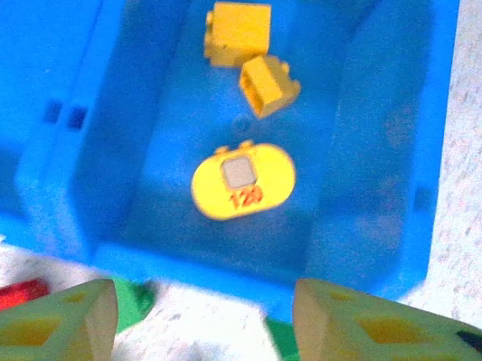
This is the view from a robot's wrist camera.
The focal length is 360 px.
Operator: If the red lego at 8,297 shifted slightly right in the frame, would the horizontal distance between the red lego at 8,297 and the yellow brick at 237,37 shrink?
Robot: yes
Operator: If paint floods the photo upward from the bottom, does the red lego at 8,297 stay clear of it longer than the yellow brick at 237,37?
Robot: no
Operator: If a horizontal line swept down the image from its top edge, which would it touch first, the yellow brick at 237,37 or the red lego at 8,297?
Robot: the yellow brick
Operator: If one sentence says the red lego at 8,297 is not left of centre and another says the red lego at 8,297 is not right of centre, which sentence is wrong, the second or the first?
Robot: the first
